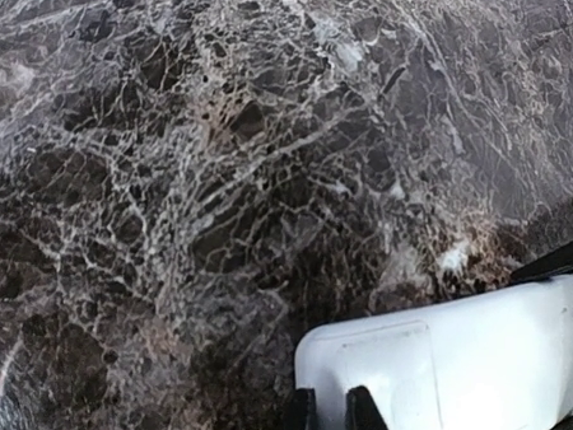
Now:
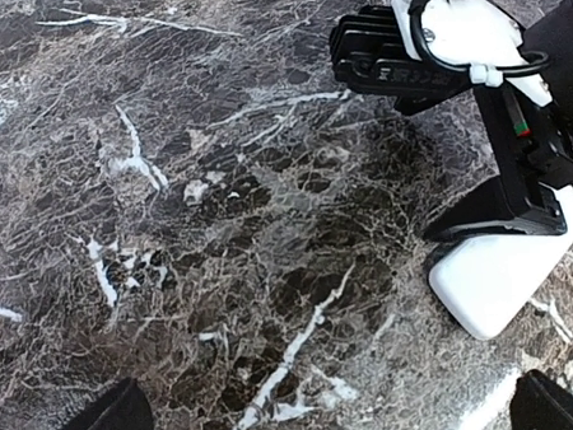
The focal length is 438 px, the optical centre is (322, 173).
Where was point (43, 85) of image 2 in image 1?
out of view
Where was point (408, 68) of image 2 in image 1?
moved
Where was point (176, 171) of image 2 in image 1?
out of view
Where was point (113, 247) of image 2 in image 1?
out of view
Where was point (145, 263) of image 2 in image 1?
out of view
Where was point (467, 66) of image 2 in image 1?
moved
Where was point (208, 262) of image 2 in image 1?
out of view
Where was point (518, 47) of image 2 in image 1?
out of view
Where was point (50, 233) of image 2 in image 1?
out of view
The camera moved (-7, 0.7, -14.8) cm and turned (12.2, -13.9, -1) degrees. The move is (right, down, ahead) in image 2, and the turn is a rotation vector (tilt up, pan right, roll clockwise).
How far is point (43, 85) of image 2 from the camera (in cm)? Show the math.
Same point in image 1: out of view, so can't triangulate
Estimated depth ~ 25.7 cm
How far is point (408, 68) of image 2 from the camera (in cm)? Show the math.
Same point in image 1: it moved, so can't triangulate
Estimated depth ~ 16.3 cm
